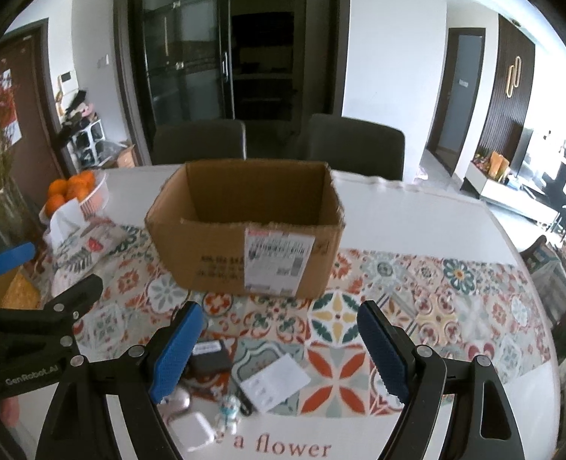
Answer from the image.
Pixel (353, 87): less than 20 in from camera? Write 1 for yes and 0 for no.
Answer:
0
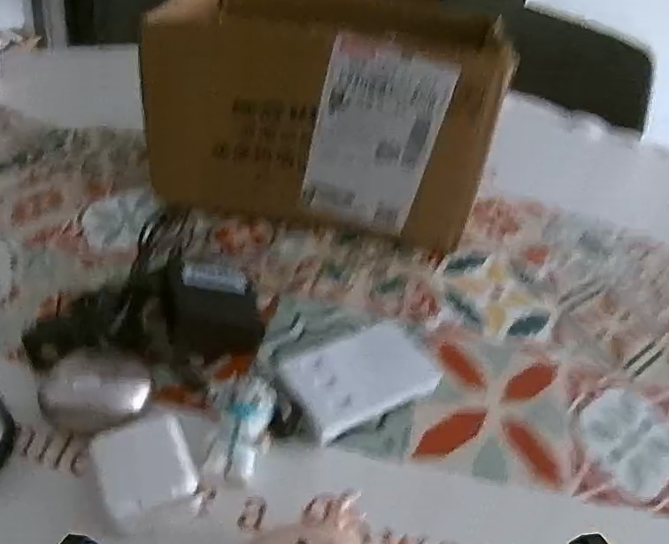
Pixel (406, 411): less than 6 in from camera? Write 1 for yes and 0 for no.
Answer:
0
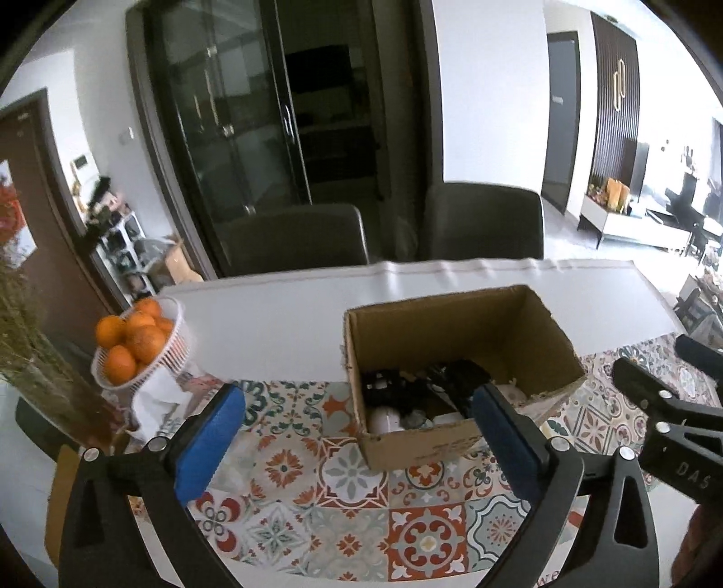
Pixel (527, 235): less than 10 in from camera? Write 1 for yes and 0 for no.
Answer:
0
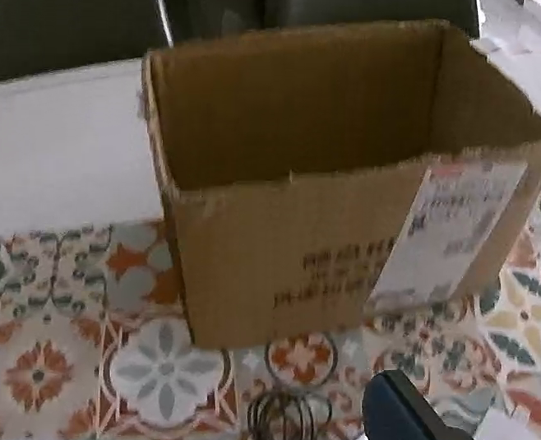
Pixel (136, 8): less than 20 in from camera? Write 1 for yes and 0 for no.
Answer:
0
